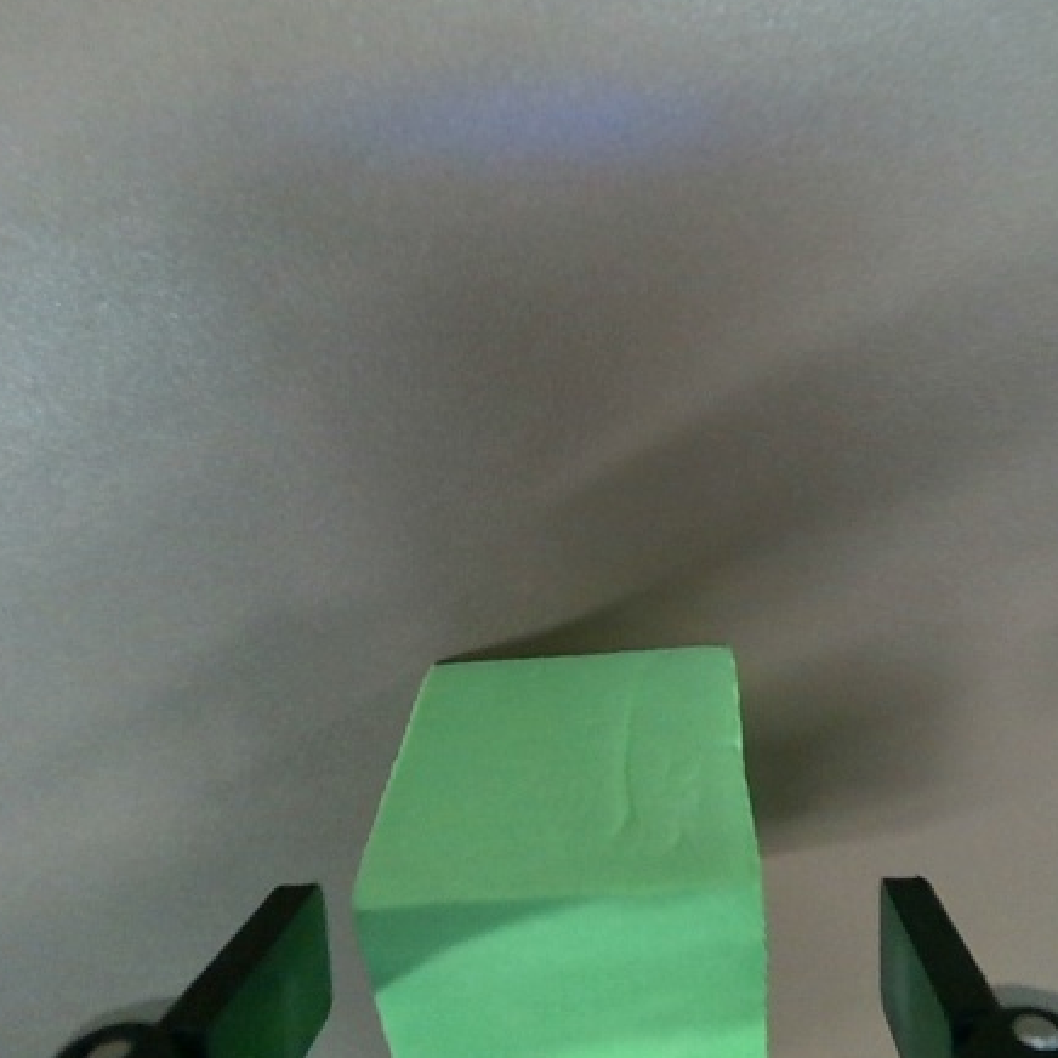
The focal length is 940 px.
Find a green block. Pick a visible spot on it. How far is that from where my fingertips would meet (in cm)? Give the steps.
Where the fingertips would meet: pixel (606, 891), depth ~ 16.4 cm
Green block: pixel (561, 908), depth ~ 12.5 cm
Forward = object depth - fingertip depth = 12.5 - 16.4 = -3.9 cm
Right of the fingertips ~ -0.3 cm
Down from the fingertips ~ -1.2 cm
Distance = sqrt(forward**2 + right**2 + down**2) = sqrt((-3.9)**2 + (-0.3)**2 + (-1.2)**2) = 4.1 cm
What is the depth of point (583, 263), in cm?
14.4
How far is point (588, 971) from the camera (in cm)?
13.0
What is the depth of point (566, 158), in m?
0.137
